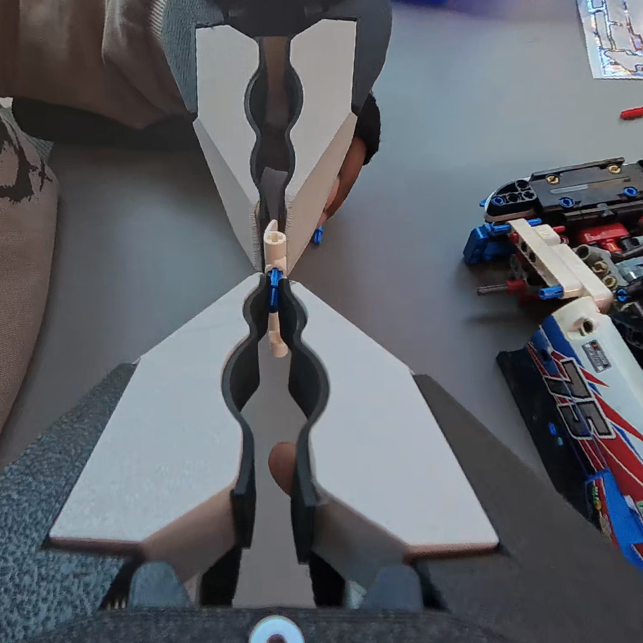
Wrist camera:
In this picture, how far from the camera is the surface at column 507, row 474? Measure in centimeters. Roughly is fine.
The distance from the camera to the surface at column 507, row 474 comes out to 8 cm.
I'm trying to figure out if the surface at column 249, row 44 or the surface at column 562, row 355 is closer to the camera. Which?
Depth-wise, of the surface at column 249, row 44 and the surface at column 562, row 355, the nearer is the surface at column 249, row 44.
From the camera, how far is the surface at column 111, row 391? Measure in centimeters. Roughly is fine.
The image puts the surface at column 111, row 391 at a depth of 9 cm.
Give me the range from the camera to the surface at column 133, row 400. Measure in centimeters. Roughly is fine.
The distance between the lens and the surface at column 133, row 400 is 8 cm.
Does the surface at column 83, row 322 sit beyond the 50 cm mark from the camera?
no
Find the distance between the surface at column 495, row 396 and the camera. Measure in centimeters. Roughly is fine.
The surface at column 495, row 396 lies at roughly 23 cm from the camera.
